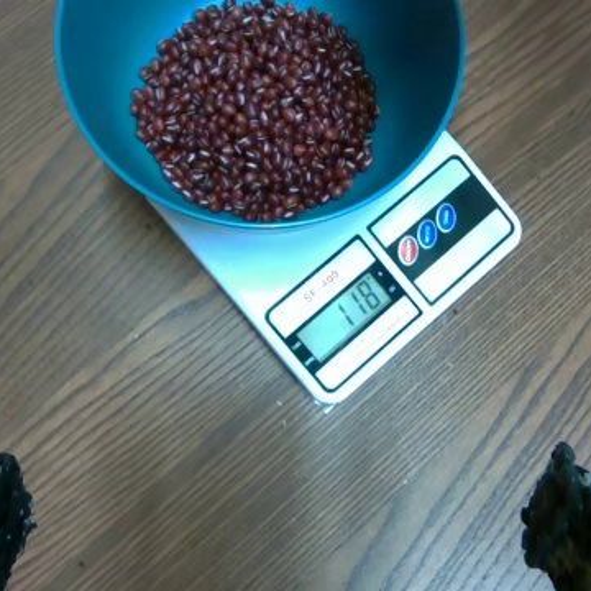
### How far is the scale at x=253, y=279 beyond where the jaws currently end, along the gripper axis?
186 millimetres.

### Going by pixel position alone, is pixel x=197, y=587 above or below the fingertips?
Below.

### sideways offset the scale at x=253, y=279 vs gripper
Left: 19 millimetres.

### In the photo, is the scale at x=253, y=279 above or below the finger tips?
Above.

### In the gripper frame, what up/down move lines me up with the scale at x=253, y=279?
Down: 44 millimetres.

